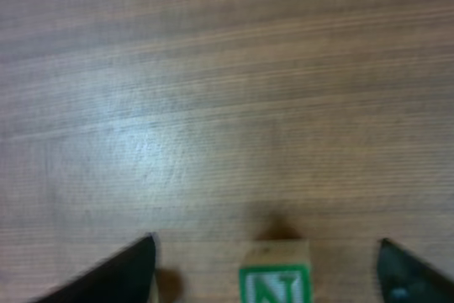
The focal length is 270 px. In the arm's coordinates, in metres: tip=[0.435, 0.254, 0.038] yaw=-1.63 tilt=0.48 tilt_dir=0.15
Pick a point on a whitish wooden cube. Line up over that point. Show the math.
Whitish wooden cube: at (275, 282)
Where the gripper would land: (276, 220)
Error right in the picture ≈ 0.002 m
Error up in the picture ≈ -0.019 m
Picture right, in the arm's axes = (cos(yaw), sin(yaw)) = (cos(-1.63), sin(-1.63)) = (-0.059, -0.998)
Picture up, in the arm's axes = (-sin(yaw), cos(yaw)) = (0.998, -0.059)
Move = error right × picture right + error up × picture up = 0.002 × (-0.059, -0.998) + (-0.019) × (0.998, -0.059) = (-0.019, -0.001) m
Target = tip + move = (0.435, 0.254) + (-0.019, -0.001) = (0.416, 0.253) m
Distance to move = √((-0.019)² + (-0.001)²) = 0.019 m
Lined up before moving (within 0.02 m)? 0.019 < 0.02, so yes
